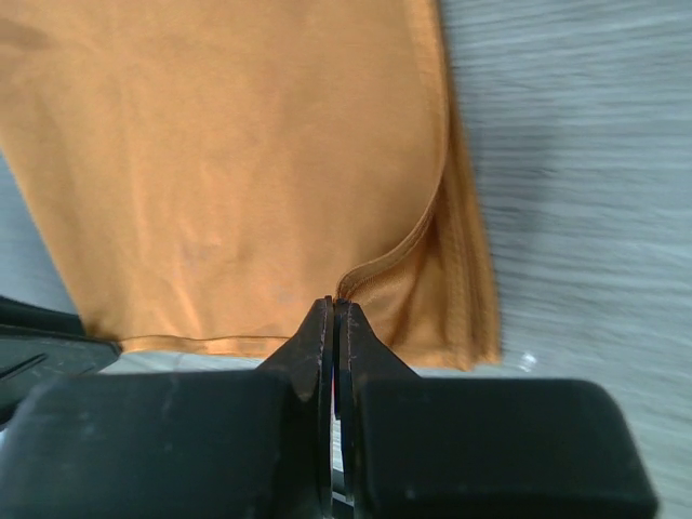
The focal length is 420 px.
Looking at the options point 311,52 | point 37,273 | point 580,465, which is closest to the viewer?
point 580,465

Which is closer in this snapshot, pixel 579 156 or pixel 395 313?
pixel 579 156

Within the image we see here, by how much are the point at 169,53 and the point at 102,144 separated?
6.9cm

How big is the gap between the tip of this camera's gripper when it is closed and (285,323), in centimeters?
5.1

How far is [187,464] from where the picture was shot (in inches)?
1.19

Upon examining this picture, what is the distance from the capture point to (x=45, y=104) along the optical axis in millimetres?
221

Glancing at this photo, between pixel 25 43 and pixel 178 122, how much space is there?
10.7 cm

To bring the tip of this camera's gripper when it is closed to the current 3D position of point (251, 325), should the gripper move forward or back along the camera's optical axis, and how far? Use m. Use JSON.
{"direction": "forward", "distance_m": 0.053}

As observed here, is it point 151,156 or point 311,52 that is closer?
point 311,52

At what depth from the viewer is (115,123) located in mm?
200

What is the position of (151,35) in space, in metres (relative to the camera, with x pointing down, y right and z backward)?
(-0.091, -0.080, -0.171)

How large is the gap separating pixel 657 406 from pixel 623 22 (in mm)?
114

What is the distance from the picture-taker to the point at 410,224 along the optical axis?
5.71 inches

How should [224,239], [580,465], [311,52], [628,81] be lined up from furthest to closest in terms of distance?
[224,239] → [311,52] → [628,81] → [580,465]

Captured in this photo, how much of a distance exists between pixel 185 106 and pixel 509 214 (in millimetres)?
135

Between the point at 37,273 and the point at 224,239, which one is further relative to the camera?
the point at 37,273

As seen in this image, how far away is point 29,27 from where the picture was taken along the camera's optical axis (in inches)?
8.07

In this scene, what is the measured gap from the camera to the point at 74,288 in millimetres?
255

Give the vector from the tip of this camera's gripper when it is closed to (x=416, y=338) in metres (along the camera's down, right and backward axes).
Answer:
(0.011, 0.028, -0.006)

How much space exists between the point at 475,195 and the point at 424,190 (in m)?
0.02

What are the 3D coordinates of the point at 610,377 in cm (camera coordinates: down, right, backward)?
(3.9, 8.6, -13.8)

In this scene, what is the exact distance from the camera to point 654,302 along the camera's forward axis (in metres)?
0.12

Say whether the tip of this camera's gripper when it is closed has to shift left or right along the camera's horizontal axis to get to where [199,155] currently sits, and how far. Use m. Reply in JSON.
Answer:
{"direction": "left", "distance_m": 0.060}

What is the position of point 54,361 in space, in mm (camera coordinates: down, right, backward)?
(59, -170, -242)

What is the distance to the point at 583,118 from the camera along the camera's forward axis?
0.12 m

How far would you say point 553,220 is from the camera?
0.13 m

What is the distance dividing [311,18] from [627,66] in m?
0.09
